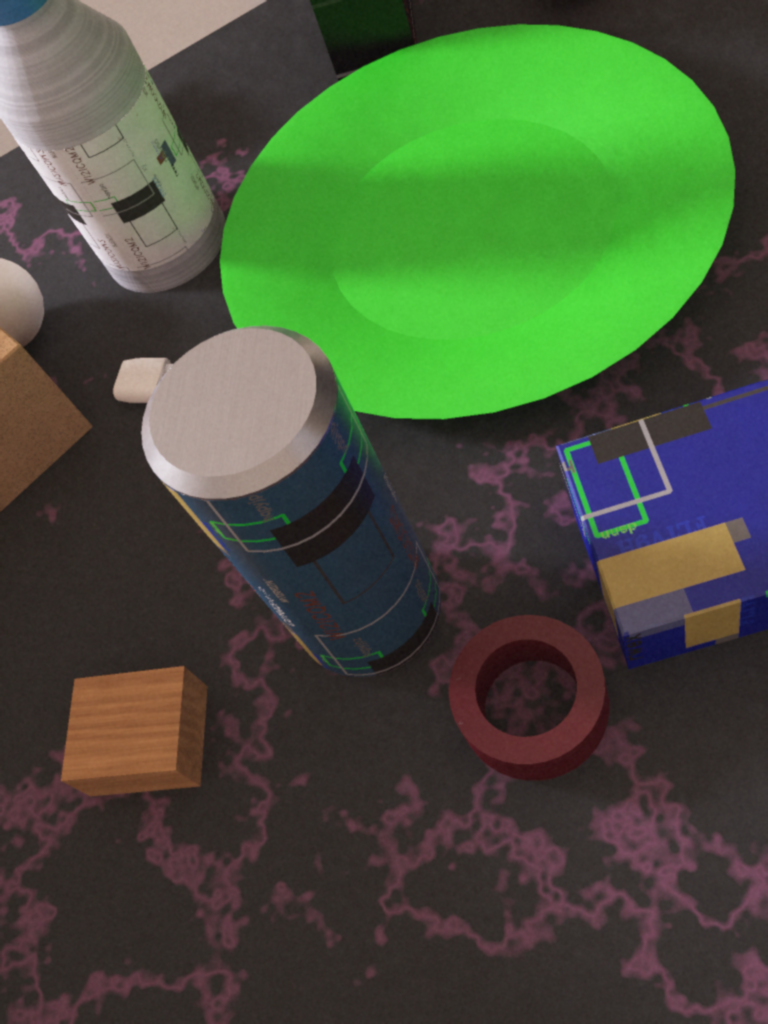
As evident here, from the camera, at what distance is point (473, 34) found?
0.495 meters

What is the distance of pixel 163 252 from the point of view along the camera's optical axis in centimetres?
47.1

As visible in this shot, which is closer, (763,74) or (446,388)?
(446,388)

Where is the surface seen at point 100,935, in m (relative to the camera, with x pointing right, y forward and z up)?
(-0.093, 0.352, -0.139)

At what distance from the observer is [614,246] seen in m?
0.429

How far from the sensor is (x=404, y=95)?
1.624 ft

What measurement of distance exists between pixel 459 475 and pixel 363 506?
0.114m

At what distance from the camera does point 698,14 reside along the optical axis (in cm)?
48.8

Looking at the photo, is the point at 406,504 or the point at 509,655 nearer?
the point at 509,655

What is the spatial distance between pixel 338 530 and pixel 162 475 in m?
0.050

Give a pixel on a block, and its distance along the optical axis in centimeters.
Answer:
(136, 732), 36.1 centimeters

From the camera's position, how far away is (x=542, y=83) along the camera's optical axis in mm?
477

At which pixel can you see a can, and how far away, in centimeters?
[294, 496], 26.8 centimeters

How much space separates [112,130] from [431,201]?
13.7 cm

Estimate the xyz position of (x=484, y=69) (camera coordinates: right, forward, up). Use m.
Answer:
(0.046, 0.489, 0.202)

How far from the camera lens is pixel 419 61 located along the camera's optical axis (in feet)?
1.635

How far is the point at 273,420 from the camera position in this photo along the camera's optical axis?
264mm

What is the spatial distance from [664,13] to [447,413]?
241mm

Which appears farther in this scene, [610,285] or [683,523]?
[610,285]
